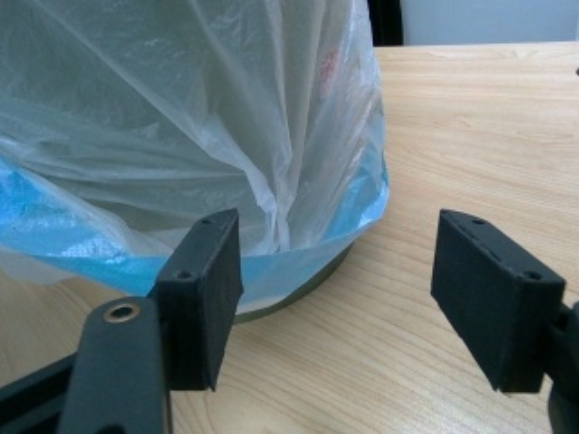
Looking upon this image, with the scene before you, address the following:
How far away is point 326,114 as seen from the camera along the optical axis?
17.6 centimetres

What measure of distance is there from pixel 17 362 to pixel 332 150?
222 millimetres

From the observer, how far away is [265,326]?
0.21 meters

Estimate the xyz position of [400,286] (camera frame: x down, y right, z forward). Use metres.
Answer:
(0.037, 0.060, 0.208)

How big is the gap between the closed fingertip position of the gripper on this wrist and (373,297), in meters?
0.11

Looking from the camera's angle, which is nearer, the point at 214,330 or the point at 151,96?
the point at 214,330

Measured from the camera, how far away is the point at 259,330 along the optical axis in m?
0.21

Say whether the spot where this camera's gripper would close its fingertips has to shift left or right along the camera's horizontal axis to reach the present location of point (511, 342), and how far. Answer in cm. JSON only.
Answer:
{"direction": "right", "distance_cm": 2.9}

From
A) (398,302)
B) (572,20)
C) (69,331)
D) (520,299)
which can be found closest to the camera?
(520,299)

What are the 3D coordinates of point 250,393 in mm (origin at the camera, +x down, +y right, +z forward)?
(81, -18, 181)

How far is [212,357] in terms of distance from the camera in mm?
77

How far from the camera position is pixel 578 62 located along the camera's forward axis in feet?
1.22

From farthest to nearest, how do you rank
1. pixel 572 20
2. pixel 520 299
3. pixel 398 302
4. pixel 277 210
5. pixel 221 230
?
pixel 572 20
pixel 398 302
pixel 277 210
pixel 221 230
pixel 520 299

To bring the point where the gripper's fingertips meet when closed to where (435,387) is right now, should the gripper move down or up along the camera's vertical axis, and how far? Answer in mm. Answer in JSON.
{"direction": "down", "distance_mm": 65}

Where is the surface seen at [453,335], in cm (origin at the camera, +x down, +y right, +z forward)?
(5.5, 7.5, 17.8)

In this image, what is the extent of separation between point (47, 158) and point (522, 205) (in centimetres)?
24.7

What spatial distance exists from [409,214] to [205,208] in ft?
0.47

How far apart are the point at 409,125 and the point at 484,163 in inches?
3.67

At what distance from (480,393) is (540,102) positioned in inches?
10.98

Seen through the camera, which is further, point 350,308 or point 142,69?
point 350,308

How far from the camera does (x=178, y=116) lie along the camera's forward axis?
0.14 meters

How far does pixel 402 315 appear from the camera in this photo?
7.62 inches

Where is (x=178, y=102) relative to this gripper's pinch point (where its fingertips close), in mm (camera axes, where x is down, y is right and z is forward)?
(-47, -52, 28)

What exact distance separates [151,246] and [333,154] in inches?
3.57

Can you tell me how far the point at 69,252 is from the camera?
0.15 meters

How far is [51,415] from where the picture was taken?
0.205 ft

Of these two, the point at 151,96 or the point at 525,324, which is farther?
the point at 151,96
